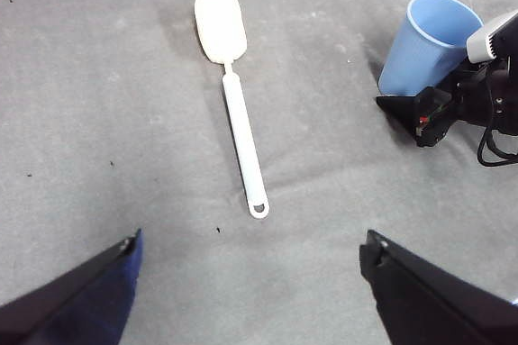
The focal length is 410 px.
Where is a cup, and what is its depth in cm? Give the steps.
Pixel: (428, 49)
Endpoints: (396, 37), (458, 63)
Apparent size = √((458 - 396)² + (63 - 37)²) = 67 px
Physical size ≈ 6.9 cm
Depth = focal length × physical size / apparent size = 410 × 6.9 / 67 = 42.2 cm
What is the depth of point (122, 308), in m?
0.114
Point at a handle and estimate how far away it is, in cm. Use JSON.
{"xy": [258, 202], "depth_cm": 39.0}
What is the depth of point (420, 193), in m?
0.437
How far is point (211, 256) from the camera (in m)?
0.365
